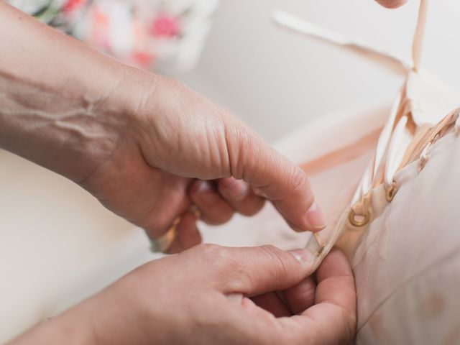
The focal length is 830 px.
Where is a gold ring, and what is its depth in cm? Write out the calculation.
Pixel: (170, 233)
Edge pixels: (153, 251), (198, 208)
Size in pixels = √((198 − 153)² + (251 − 208)²) = 62 px
Actual size ≈ 2.1 cm
Depth = focal length × actual size ÷ size in pixels = 830 × 2.1 ÷ 62 = 28.1 cm
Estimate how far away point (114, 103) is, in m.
0.232
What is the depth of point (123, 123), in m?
0.236
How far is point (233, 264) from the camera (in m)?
0.213
